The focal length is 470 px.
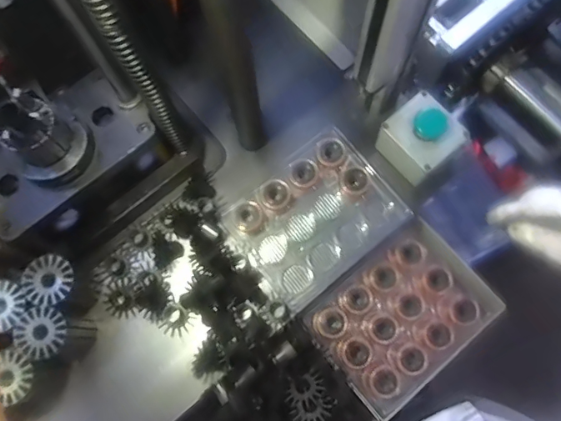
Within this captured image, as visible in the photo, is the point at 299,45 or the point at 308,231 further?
the point at 299,45

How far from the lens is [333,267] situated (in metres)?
0.583

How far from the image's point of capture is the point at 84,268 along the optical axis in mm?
578

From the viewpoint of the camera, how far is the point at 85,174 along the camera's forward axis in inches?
19.91

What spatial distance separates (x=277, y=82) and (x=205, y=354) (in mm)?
386

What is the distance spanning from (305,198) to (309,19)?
269 millimetres

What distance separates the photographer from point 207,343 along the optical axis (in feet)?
1.824

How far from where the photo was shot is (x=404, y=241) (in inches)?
23.67

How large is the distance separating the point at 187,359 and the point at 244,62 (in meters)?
0.340

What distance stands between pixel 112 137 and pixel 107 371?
0.274 meters

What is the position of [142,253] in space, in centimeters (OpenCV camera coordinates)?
(-17.2, 5.3, 58.9)

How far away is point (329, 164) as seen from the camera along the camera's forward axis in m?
0.593

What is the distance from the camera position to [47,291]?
0.499 meters

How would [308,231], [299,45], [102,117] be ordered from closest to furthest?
1. [102,117]
2. [308,231]
3. [299,45]

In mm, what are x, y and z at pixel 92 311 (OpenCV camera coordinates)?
(-226, 121, 570)

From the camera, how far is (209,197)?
58.8 cm

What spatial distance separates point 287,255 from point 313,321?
0.092m

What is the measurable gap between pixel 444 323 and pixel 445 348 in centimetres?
3.5

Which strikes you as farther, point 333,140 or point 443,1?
point 443,1

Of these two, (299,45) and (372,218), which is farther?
(299,45)

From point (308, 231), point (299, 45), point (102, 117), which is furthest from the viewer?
point (299, 45)

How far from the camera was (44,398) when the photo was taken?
0.550 metres

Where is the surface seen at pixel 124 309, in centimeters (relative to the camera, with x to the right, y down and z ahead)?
(-18.7, 11.9, 57.0)
